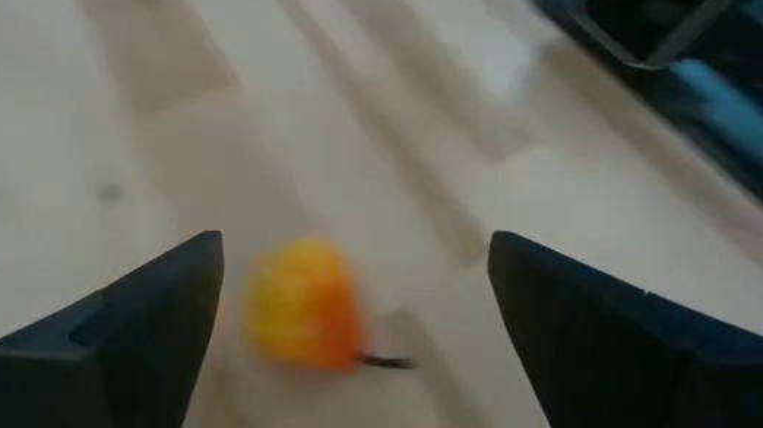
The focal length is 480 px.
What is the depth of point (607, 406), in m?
0.070
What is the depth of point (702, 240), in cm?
15.6
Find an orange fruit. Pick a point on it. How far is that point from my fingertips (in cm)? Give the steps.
Where the fingertips would meet: at (365, 252), depth ≈ 11.0 cm
Orange fruit: at (300, 304), depth ≈ 11.0 cm
Forward = object depth - fingertip depth = 11.0 - 11.0 = 0.0 cm
Right of the fingertips ≈ -1.5 cm
Down from the fingertips ≈ 1.2 cm
Total distance = sqrt(forward^2 + right^2 + down^2) = sqrt(0.0^2 + (-1.5)^2 + 1.2^2) = 1.9 cm
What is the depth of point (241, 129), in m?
0.167
